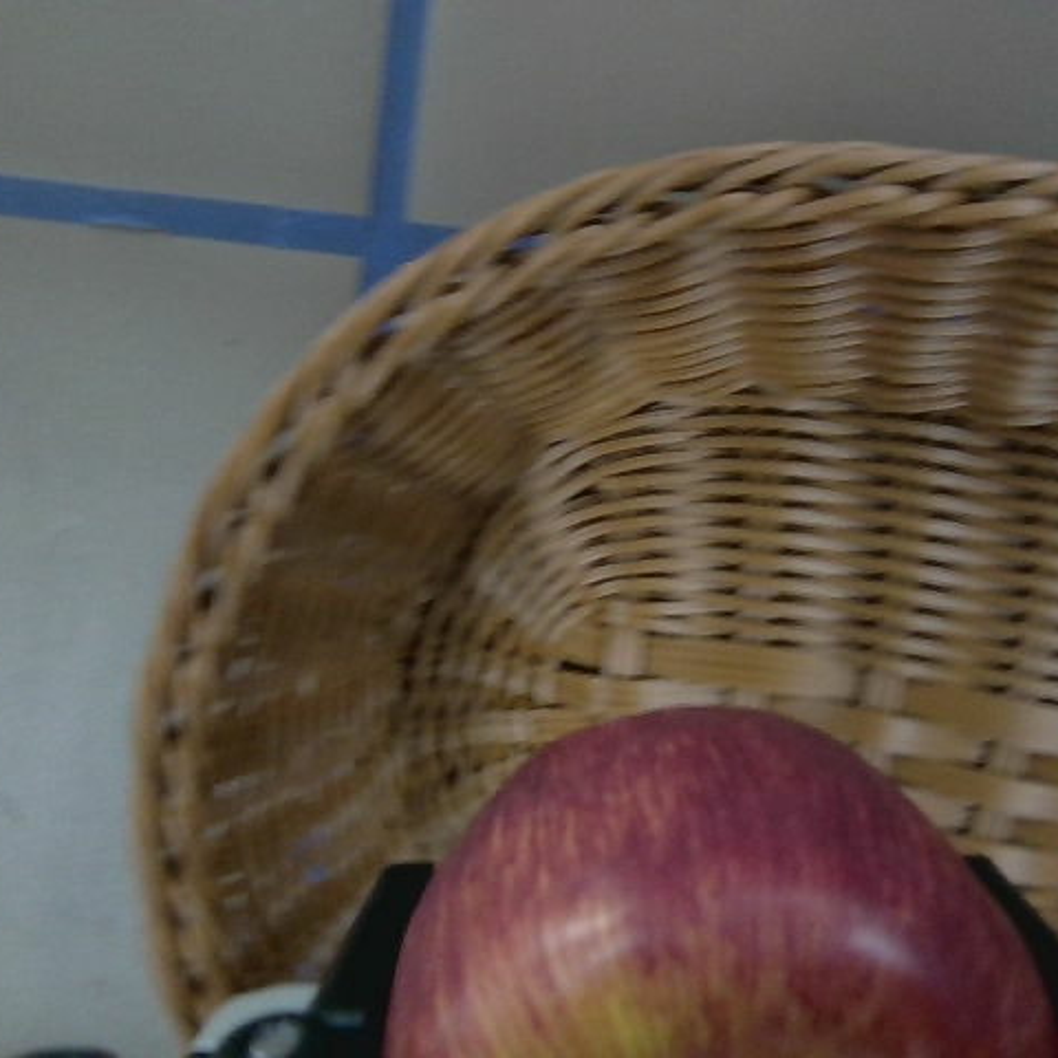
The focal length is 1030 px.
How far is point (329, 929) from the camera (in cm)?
22.9
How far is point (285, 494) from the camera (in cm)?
19.3
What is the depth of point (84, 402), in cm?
26.5
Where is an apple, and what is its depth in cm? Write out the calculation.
Location: (693, 882)
Edges: (430, 882), (977, 882)
Span in pixels = 977 − 430 = 547 px
Physical span ≈ 6.2 cm
Depth = focal length × physical span ÷ span in pixels = 1030 × 6.2 ÷ 547 = 11.7 cm
